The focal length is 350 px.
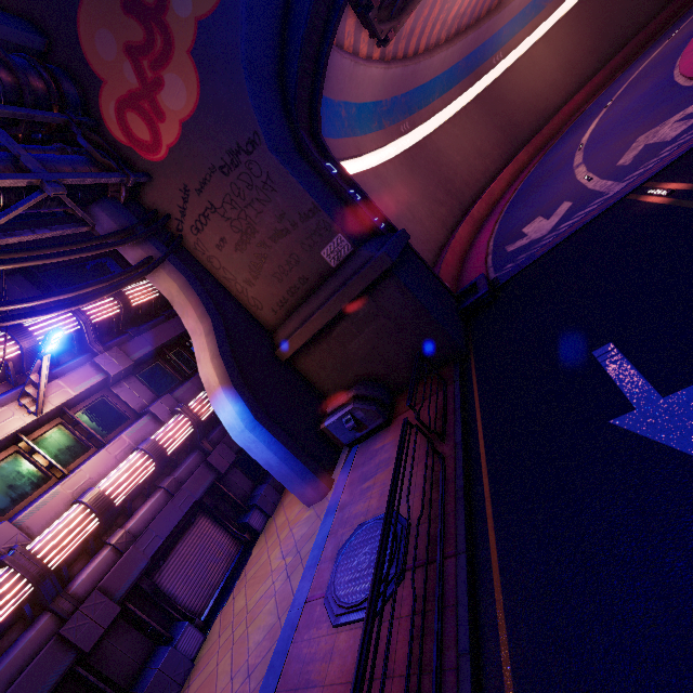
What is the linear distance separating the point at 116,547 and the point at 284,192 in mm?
10642

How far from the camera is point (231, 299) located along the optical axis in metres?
12.2

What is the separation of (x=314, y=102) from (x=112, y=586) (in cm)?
1643

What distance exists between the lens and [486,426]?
7.41m

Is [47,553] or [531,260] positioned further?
[531,260]

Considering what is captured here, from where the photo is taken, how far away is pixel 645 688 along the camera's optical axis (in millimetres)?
3033

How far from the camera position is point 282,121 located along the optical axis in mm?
11172

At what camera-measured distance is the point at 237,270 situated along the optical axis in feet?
39.2

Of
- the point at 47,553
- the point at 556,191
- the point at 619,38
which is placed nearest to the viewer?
the point at 47,553

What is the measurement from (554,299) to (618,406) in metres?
4.79

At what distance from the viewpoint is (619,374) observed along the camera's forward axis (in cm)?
585

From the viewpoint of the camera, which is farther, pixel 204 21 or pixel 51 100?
pixel 51 100

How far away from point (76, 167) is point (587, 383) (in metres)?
13.5

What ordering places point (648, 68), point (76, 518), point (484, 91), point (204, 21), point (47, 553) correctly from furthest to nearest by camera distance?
point (484, 91) → point (648, 68) → point (204, 21) → point (76, 518) → point (47, 553)

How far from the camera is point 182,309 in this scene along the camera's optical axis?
35.9 feet

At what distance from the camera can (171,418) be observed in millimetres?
11406

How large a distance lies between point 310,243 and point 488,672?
33.4 feet

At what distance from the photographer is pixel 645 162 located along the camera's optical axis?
471 inches

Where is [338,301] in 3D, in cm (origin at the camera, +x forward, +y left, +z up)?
(1070, 25, 139)

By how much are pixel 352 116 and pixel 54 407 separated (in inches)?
722

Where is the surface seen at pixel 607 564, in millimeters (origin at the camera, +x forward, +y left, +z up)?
(3926, -2963, -2472)

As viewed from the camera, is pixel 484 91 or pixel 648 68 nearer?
pixel 648 68

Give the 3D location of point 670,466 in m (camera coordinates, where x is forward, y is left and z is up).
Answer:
(4.22, -3.95, -1.46)
